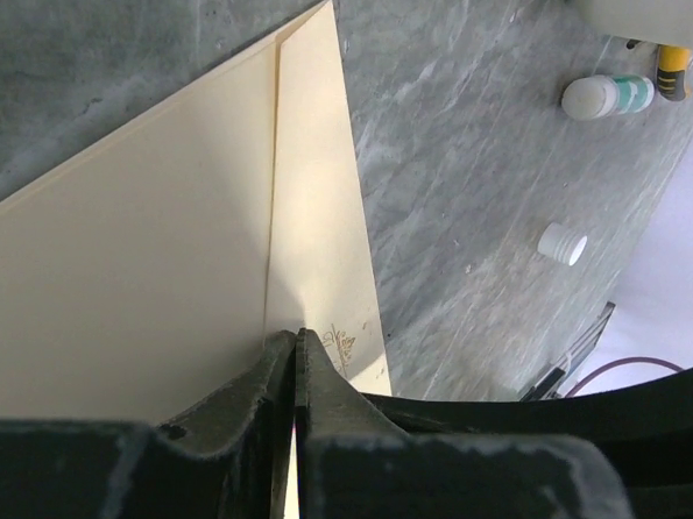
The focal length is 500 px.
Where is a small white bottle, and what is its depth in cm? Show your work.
Pixel: (600, 94)
Edge pixels: (604, 76), (610, 114)
Apparent size = sqrt((610 - 604)^2 + (114 - 76)^2) = 38 px
True size: about 1.7 cm
Distance from the camera = focal length * true size / apparent size = 500 * 1.7 / 38 = 22.4 cm
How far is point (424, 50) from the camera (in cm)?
13.8
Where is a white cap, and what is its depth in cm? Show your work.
Pixel: (563, 242)
Edge pixels: (542, 235), (581, 253)
Apparent size = sqrt((581 - 542)^2 + (253 - 235)^2) = 43 px
True size: about 2.4 cm
Distance from the camera = focal length * true size / apparent size = 500 * 2.4 / 43 = 27.9 cm
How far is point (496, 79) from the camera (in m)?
0.174
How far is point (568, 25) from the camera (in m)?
0.194
